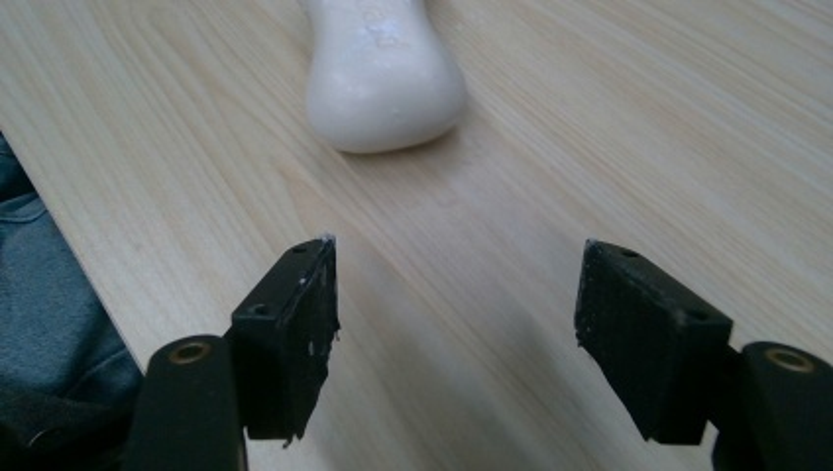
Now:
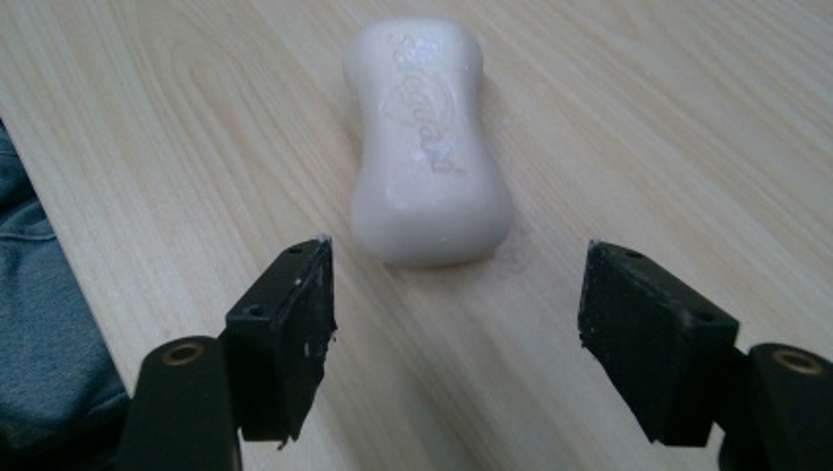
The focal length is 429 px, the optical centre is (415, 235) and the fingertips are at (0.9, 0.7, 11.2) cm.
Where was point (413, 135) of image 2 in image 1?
[357, 19]
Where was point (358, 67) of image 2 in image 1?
out of view
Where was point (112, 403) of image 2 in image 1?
[108, 364]
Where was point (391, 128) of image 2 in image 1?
[336, 16]
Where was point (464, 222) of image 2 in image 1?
[413, 92]
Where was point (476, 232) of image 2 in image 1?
[426, 100]
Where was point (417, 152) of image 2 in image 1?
[361, 32]
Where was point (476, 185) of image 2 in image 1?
[422, 55]
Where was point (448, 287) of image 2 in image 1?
[413, 177]
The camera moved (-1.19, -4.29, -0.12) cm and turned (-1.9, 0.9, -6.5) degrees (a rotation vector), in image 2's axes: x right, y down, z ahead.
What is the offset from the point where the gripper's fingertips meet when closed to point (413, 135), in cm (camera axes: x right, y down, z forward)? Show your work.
Match in image 1: (357, 19)
Lens distortion: small
With the camera's turn undone = (357, 19) rotated by (1.9, -0.9, 6.5) degrees = (375, -5)
Shift in y = -5 - 135 = -140 px
Pixels from centre = -5 - 235 = -240 px
Depth = (focal length · move down - pixels from centre · move ahead) / shift = (429 · (-4.29) - (-240) · (-0.12)) / (-140) = (-1840.41 - 28.8) / (-140) = -1869.21 / (-140) = 13.4 cm
Right of the camera = (x - centre x) · depth / focal length = (413 - 415) · 13.4 / 429 = -0.1 cm
Down from the camera = (y - centre y) · depth / focal length = (135 - 235) · 13.4 / 429 = -3.1 cm
Offset = (right, down, depth) - fingertips = (-0.1, -3.1, 13.4) - (0.9, 0.7, 11.2) = (-1.0, -3.8, 2.2) cm
If I closed now, would that point be between the fingertips? no
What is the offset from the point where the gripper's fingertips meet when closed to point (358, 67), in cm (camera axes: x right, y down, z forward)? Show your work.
Match in image 1: out of view, so can't triangulate
Depth ≈ 14.7 cm
Right of the camera = (x - centre x) · depth / focal length = (358 - 415) · 14.7 / 429 = -2.0 cm
Down from the camera = (y - centre y) · depth / focal length = (67 - 235) · 14.7 / 429 = -5.8 cm
Offset = (right, down, depth) - fingertips = (-2.0, -5.8, 14.7) - (0.9, 0.7, 11.2) = (-2.9, -6.5, 3.5) cm
If I closed now, would that point be between the fingertips? no
